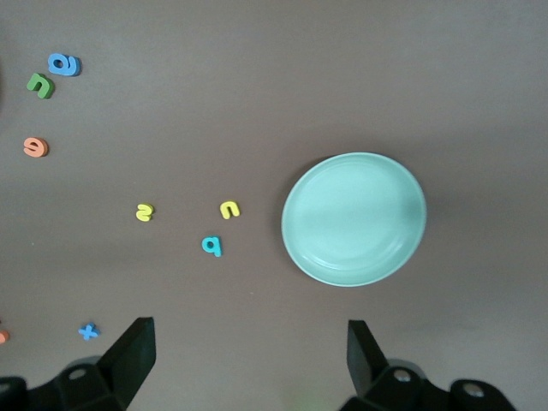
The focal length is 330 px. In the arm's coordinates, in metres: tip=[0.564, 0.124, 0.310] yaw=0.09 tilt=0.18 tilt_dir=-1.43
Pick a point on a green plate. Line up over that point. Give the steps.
Green plate: at (354, 218)
Where the gripper would land: (263, 185)
Error right in the picture ≈ 0.129 m
Error up in the picture ≈ -0.051 m
Picture right, in the arm's axes = (cos(yaw), sin(yaw)) = (cos(0.09), sin(0.09)) = (0.996, 0.090)
Picture up, in the arm's axes = (-sin(yaw), cos(yaw)) = (-0.090, 0.996)
Move = error right × picture right + error up × picture up = 0.129 × (0.996, 0.090) + (-0.051) × (-0.090, 0.996) = (0.133, -0.039) m
New position = tip + move = (0.564, 0.124) + (0.133, -0.039) = (0.697, 0.085) m
Distance to move = √(0.133² + (-0.039)²) = 0.139 m
Lined up to begin with (within 0.02 m)? 0.139 ≥ 0.02, so no
